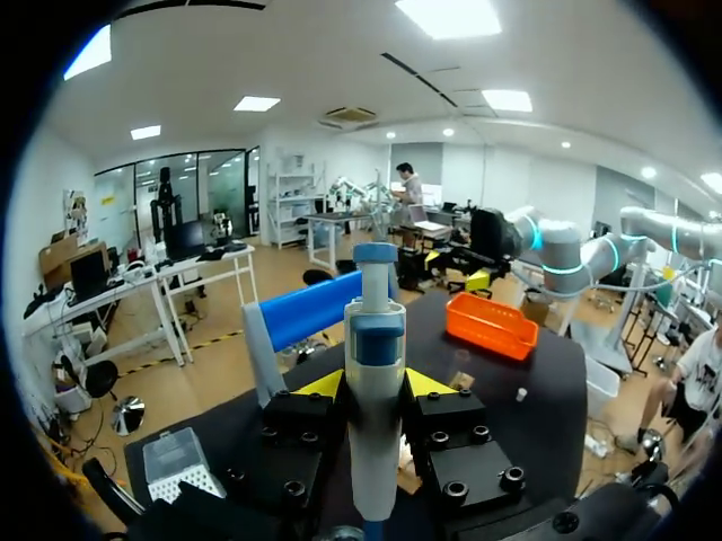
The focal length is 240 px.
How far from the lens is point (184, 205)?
12.684 feet

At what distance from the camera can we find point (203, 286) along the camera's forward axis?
2461mm

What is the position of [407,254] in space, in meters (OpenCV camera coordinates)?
(0.445, -0.347, 2.969)

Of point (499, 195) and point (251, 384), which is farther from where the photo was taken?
point (499, 195)

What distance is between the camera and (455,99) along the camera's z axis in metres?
2.489

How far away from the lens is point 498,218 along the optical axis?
367 millimetres

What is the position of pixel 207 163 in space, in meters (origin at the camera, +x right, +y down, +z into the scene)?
(-3.723, -2.660, 3.957)

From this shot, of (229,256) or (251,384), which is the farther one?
(229,256)

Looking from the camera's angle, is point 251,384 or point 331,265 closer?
point 251,384

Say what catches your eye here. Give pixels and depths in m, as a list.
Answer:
- pipette (375, 339): 0.087 m

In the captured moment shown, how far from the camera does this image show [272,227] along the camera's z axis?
452.8cm

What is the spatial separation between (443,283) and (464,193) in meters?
3.114

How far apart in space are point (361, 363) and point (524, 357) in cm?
67.0

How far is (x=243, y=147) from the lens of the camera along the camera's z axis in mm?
4430

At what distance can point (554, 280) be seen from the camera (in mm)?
413

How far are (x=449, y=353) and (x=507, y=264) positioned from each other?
0.345m

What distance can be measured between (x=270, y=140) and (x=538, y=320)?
17.350 ft

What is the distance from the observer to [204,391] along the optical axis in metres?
1.200
